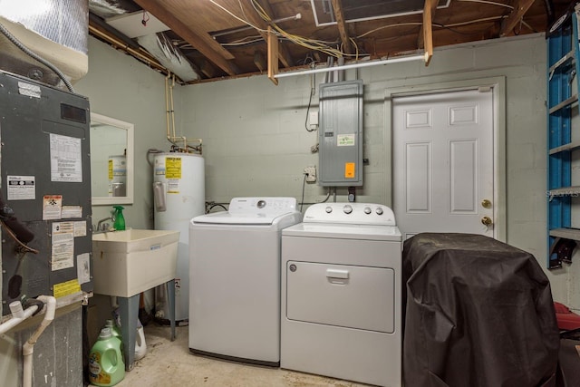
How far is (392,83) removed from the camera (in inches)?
99.3

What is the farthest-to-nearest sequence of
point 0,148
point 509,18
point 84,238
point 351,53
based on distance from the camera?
point 351,53
point 509,18
point 84,238
point 0,148

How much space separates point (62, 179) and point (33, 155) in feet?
0.51

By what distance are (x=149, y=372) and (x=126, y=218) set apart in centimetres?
124

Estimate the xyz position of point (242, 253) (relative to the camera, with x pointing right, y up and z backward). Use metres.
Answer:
(-0.32, -0.40, -1.89)

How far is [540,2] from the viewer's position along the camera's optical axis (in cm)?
207

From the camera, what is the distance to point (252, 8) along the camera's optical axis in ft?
6.68

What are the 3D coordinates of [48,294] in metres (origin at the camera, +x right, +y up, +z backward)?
(-1.09, -0.45, -1.28)

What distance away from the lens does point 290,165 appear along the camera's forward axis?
2.79 metres

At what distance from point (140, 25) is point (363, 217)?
2.26 m

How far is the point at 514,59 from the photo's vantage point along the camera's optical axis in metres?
2.26

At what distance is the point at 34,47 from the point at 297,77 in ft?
6.48

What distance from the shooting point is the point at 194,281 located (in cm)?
201

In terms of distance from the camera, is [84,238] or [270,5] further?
[270,5]

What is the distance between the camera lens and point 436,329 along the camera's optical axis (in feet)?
4.26

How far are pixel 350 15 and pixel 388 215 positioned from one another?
154 cm

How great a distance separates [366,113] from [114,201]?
229 centimetres

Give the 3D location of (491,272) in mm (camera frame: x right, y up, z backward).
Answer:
(890, -348, -1255)

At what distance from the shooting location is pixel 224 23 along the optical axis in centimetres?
220

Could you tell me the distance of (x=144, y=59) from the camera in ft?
8.46

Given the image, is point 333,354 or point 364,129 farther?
point 364,129

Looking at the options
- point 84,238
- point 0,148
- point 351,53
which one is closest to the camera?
point 0,148

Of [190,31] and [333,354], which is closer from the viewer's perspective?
[333,354]
